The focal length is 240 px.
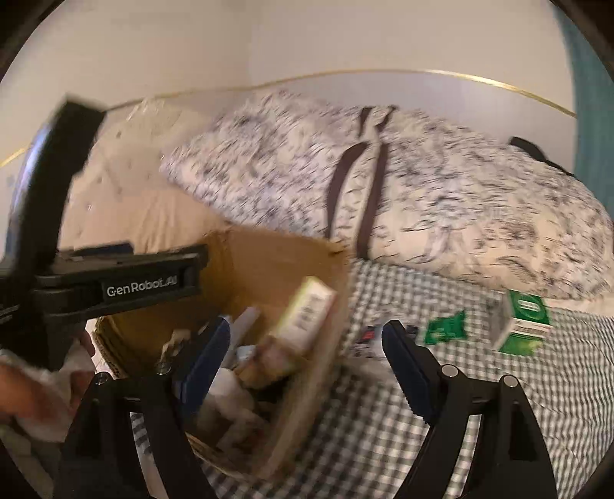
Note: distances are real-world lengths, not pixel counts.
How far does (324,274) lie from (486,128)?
112.1cm

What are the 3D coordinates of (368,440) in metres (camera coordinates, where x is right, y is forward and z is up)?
(0.070, 0.205, -0.207)

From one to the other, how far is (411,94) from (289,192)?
0.928 meters

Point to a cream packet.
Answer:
(307,310)

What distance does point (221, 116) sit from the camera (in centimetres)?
111.7

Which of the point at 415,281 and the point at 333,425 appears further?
the point at 415,281

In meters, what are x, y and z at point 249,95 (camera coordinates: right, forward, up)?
(-0.414, 1.382, 1.174)

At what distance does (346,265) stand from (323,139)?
1.372 ft

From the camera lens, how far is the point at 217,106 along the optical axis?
47.40 inches

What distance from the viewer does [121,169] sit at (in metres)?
0.797

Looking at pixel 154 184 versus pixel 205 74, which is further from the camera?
pixel 205 74

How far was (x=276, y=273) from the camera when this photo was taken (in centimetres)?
37.0

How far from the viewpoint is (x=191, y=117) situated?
1.054m

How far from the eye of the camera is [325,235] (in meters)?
0.531

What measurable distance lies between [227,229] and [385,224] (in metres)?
0.306

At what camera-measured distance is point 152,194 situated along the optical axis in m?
0.615

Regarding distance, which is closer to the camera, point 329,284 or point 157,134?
point 329,284

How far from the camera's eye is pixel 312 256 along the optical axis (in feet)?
1.069
